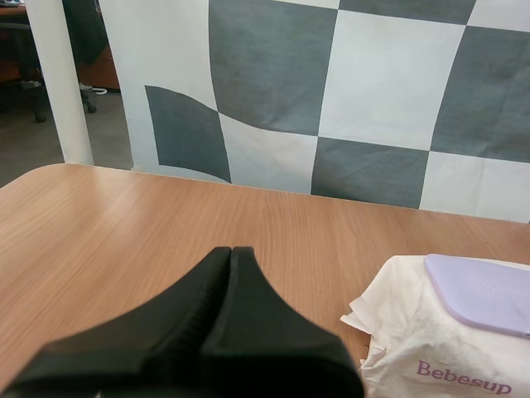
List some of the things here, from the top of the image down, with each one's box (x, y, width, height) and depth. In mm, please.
white pole: [25, 0, 68, 164]; 390 mm
checkered cloth: [101, 0, 429, 222]; 426 mm
black office chair: [0, 0, 108, 123]; 2439 mm
white wet wipes pack: [341, 256, 189, 142]; 192 mm

